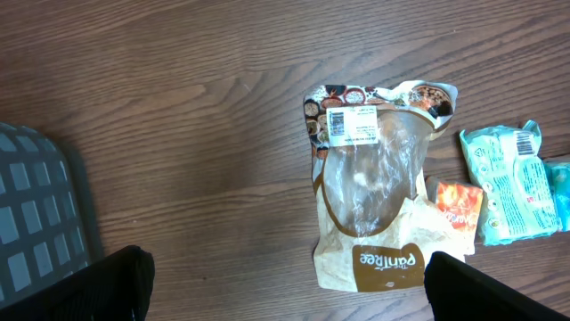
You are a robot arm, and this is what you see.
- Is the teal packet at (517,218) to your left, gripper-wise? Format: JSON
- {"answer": false}
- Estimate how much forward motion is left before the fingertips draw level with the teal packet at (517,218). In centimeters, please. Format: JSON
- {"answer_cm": 16.5}
